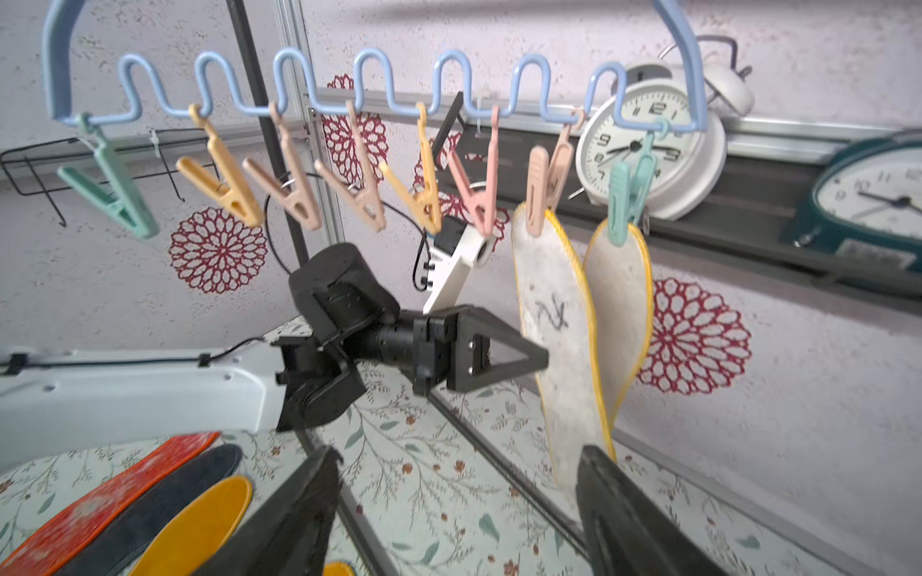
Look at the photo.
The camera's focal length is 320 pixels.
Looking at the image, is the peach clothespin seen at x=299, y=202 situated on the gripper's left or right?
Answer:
left
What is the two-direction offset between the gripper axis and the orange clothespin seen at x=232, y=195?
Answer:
left 128 mm, up 48 mm
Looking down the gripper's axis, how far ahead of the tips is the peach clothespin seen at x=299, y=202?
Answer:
151 mm
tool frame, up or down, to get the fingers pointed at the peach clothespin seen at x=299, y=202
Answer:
up
